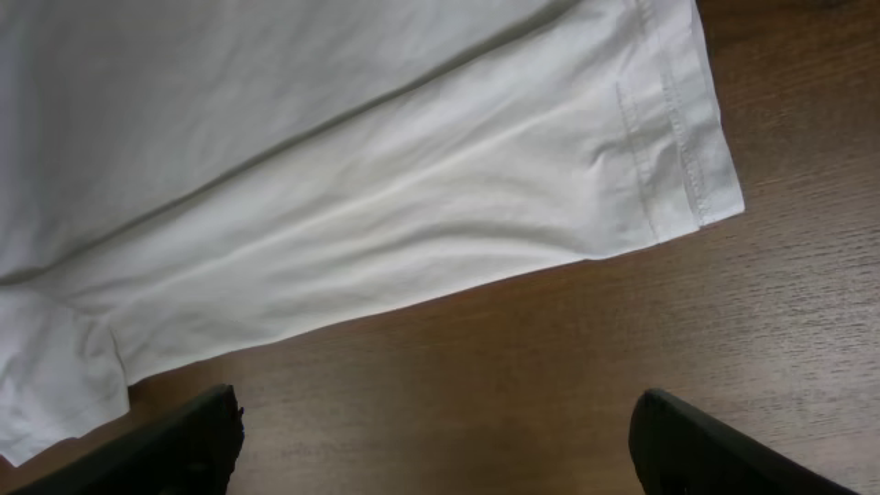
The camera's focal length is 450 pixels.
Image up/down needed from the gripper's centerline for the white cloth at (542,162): Up.
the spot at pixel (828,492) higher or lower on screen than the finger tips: Lower.
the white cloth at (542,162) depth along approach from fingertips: 0.169 metres.
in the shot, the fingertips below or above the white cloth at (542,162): Below.
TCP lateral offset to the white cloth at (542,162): 0.057 metres right.
